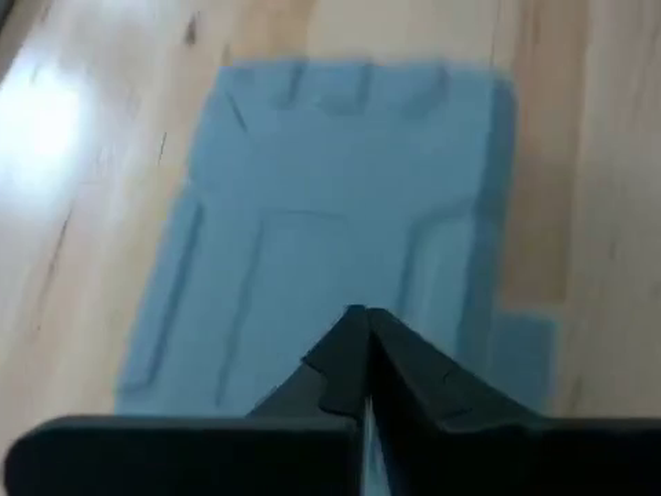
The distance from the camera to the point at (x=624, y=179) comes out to 181 millimeters.
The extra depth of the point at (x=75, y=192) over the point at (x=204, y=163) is 80 millimeters.
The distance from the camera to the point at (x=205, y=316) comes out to 148 millimeters.
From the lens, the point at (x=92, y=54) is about 271 millimeters away.
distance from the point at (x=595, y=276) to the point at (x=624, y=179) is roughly 42 millimeters
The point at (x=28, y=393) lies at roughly 216 millimeters from the camera.
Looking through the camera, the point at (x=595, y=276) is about 173 millimeters away.
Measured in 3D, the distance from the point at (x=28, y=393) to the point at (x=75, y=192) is 107 millimeters.
